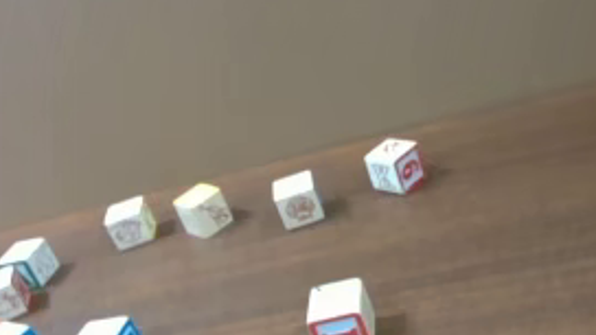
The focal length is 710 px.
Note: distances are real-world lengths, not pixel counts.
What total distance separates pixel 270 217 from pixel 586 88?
0.916 ft

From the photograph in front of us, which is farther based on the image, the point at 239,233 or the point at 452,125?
the point at 452,125

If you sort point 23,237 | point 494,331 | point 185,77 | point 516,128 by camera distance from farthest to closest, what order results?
point 23,237
point 185,77
point 516,128
point 494,331

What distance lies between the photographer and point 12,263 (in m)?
0.578

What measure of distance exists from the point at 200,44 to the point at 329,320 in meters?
0.320

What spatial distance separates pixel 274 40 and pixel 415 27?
0.118 meters

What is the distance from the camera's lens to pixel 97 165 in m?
0.690

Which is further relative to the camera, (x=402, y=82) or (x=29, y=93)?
(x=29, y=93)

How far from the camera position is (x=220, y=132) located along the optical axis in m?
0.654

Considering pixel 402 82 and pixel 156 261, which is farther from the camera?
pixel 402 82

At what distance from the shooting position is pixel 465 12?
22.42 inches

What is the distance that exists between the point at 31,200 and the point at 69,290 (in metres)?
0.183

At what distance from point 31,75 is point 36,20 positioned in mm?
52

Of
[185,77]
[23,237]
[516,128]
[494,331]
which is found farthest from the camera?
[23,237]

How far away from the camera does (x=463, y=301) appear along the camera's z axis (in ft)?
1.279

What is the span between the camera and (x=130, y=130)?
2.187 feet

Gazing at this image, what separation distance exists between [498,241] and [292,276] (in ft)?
0.451

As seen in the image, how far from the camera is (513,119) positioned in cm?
56.5

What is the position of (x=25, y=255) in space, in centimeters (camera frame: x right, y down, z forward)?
(-21.5, 7.0, 58.4)

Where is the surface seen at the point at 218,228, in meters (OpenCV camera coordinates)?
(-0.061, 0.048, 0.569)

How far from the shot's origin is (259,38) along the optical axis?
60.7 cm

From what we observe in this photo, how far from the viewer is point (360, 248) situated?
18.74 inches

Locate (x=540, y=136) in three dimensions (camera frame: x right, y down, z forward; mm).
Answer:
(184, -23, 525)
